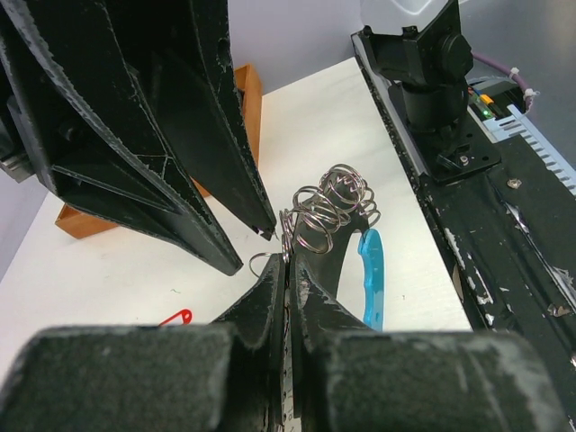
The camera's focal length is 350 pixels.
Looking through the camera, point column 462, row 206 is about 0.35 meters away.
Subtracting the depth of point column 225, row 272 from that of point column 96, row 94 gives -0.06 meters.
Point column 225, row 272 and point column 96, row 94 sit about 0.08 meters from each other.
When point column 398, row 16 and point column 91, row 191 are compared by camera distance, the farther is point column 398, row 16.
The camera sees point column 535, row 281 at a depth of 0.28 meters.
